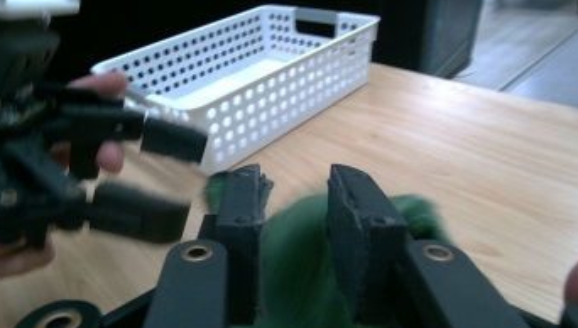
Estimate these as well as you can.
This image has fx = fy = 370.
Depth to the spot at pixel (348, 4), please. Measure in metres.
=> approx. 1.31 metres
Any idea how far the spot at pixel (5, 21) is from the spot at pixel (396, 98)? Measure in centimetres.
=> approx. 40 centimetres
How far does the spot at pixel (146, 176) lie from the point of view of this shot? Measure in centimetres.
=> approx. 37 centimetres
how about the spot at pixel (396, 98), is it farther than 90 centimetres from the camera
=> no
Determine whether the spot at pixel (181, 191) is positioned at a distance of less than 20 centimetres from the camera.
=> no
